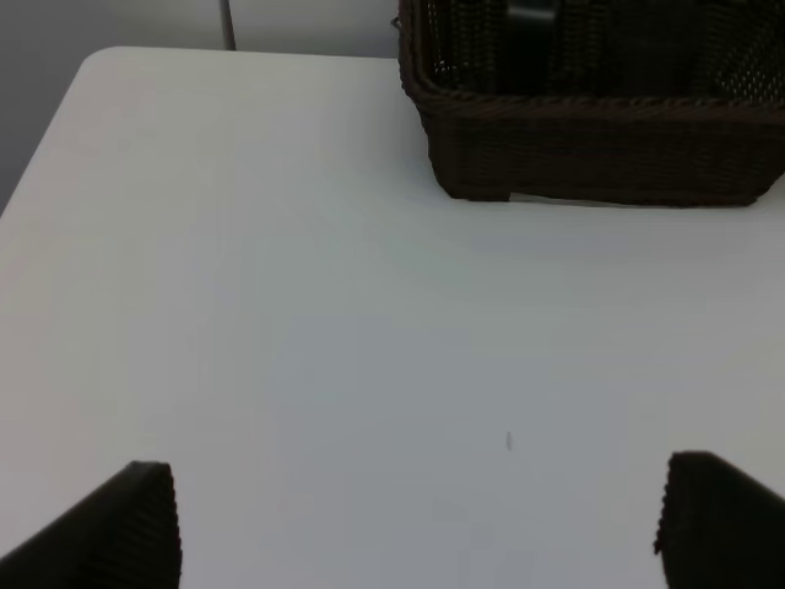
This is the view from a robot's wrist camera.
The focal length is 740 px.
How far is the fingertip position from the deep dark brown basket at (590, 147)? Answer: 402 mm.
